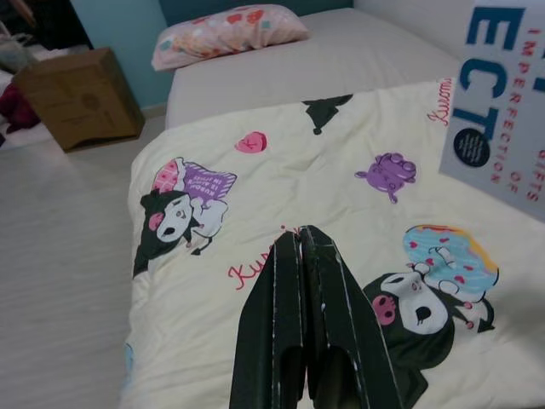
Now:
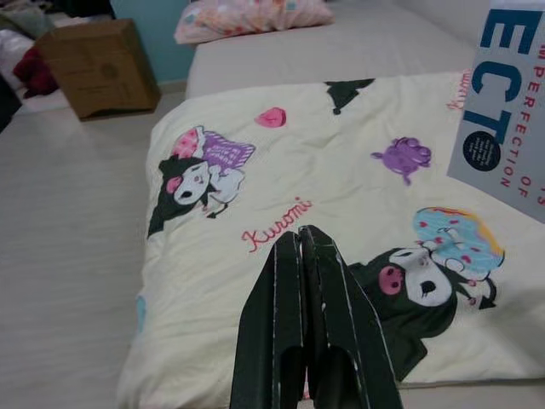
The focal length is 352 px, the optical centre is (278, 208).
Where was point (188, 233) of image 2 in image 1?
[173, 273]
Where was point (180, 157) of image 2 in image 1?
[161, 191]
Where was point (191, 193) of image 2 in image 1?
[174, 230]
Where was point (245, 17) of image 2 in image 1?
[221, 39]
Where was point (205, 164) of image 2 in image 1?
[187, 197]
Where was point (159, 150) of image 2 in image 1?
[140, 185]
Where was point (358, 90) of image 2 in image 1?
[337, 108]
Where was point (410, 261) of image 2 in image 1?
[402, 287]
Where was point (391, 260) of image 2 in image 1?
[382, 288]
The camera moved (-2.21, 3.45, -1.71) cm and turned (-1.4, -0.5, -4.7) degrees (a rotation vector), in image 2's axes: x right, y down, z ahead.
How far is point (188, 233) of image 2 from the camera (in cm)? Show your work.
Same point in image 1: (173, 273)
Lens distortion: small
Corrected for the turn = (173, 273) rotated by (1.4, 0.5, 4.7) degrees = (172, 255)
Disparity in y = 255 - 233 = 22 px
Pixels from centre = 255 - 208 = 47 px
Depth = (focal length · move down - pixels from centre · move ahead) / disparity = (352 · 3.45 - 47 · (-1.71)) / 22 = (1214.4 - (-80.37)) / 22 = 1294.77 / 22 = 58.9 cm
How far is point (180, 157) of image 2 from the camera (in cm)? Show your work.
Same point in image 1: (161, 191)
Lens distortion: small
Corrected for the turn = (161, 191) rotated by (1.4, 0.5, 4.7) degrees = (166, 173)
Disparity in y = 173 - 157 = 16 px
Pixels from centre = 173 - 208 = -35 px
Depth = (focal length · move down - pixels from centre · move ahead) / disparity = (352 · 3.45 - (-35) · (-1.71)) / 16 = (1214.4 - 59.85) / 16 = 1154.55 / 16 = 72.2 cm
